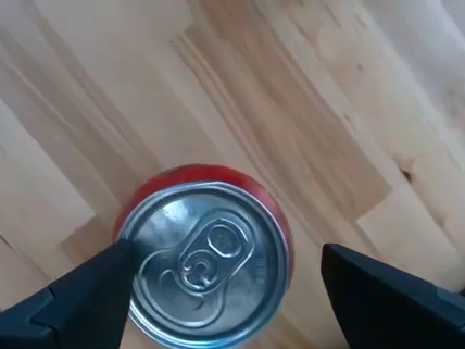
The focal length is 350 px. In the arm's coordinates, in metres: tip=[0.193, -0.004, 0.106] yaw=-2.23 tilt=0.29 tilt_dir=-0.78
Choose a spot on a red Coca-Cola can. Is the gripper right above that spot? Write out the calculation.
Red Coca-Cola can: at (201, 261)
Going straight down, the gripper lands at: (236, 257)
Gap right in the picture ≈ -0.012 m
Gap up in the picture ≈ -0.001 m
Picture right, in the arm's axes = (cos(yaw), sin(yaw)) = (cos(-2.23), sin(-2.23)) = (-0.612, -0.790)
Picture up, in the arm's axes = (-sin(yaw), cos(yaw)) = (0.790, -0.612)
Move = gap right × picture right + gap up × picture up = -0.012 × (-0.612, -0.790) + (-0.001) × (0.790, -0.612) = (0.007, 0.010) m
Goal = tip + move = (0.193, -0.004) + (0.007, 0.010) = (0.200, 0.006) m
Distance to move = √(0.007² + 0.010²) = 0.012 m
Lined up (within 0.02 m)? 0.012 < 0.02, so yes
